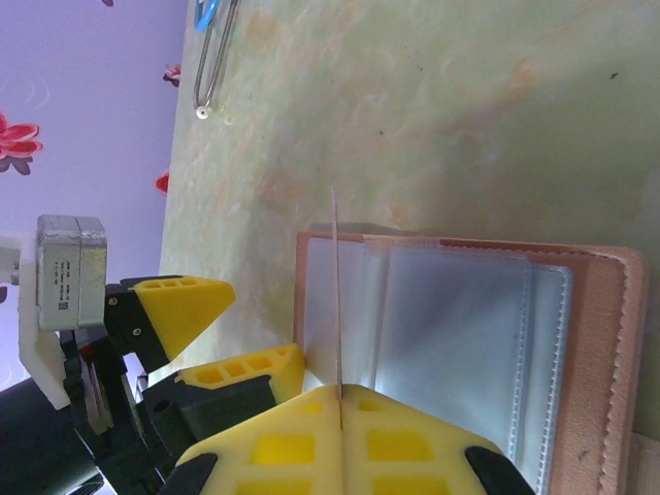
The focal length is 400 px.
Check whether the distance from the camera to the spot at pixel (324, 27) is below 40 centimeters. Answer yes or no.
Yes
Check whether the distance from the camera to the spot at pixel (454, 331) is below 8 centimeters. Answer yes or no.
No
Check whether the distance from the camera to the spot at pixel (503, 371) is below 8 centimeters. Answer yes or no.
No
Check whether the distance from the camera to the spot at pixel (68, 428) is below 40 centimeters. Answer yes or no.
Yes
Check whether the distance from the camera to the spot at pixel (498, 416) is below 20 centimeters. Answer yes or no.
Yes
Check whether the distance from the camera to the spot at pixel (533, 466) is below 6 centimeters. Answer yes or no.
No
